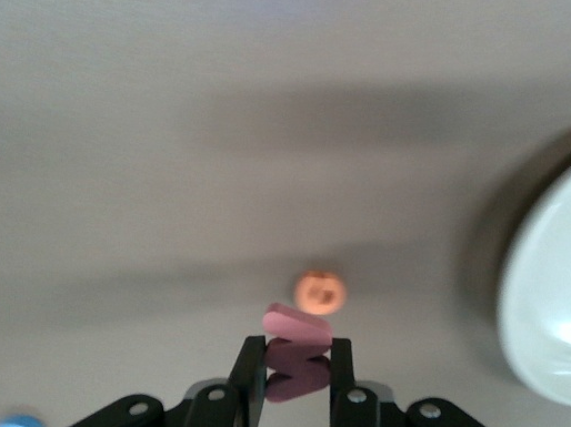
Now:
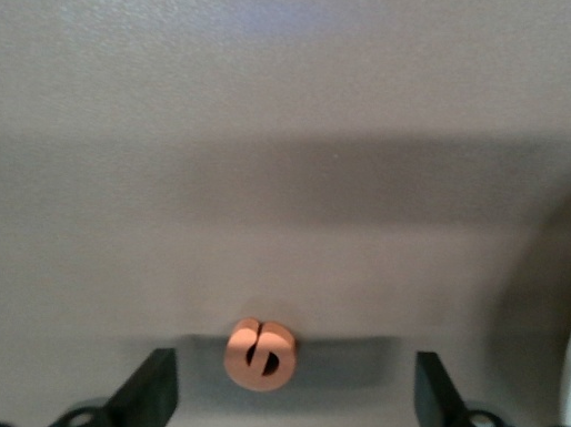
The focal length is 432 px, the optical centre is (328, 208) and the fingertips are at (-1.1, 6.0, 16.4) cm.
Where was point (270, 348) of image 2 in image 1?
[324, 287]
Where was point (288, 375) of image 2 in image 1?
[341, 301]
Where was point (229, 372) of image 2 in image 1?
[301, 303]
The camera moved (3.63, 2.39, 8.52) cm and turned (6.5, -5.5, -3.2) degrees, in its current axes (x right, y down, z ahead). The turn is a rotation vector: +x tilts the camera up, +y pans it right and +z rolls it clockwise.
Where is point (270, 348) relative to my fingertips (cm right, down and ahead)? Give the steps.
Match in image 1: (324, 287)
Lens distortion: small
Without the rotation = (324, 287) rotated by (-6.5, 5.5, 3.2) degrees = (360, 340)
Parallax in x = 360 - 270 = 90 px
Pixels from centre = 360 - 328 = 32 px
Depth = (focal length * move right - pixels from centre * move ahead) / parallax = (432 * 3.63 - 32 * 8.52) / 90 = (1568.16 - 272.64) / 90 = 1295.52 / 90 = 14.4 cm
Right of the camera = (x - centre x) * depth / focal length = (270 - 328) * 14.4 / 432 = -1.9 cm
Down from the camera = (y - centre y) * depth / focal length = (348 - 208) * 14.4 / 432 = 4.7 cm
From the fingertips = (right, down, depth) - fingertips = (-1.9, 4.7, 14.4) - (-1.1, 6.0, 16.4) = (-0.8, -1.3, -2.0) cm
Between the fingers? maybe
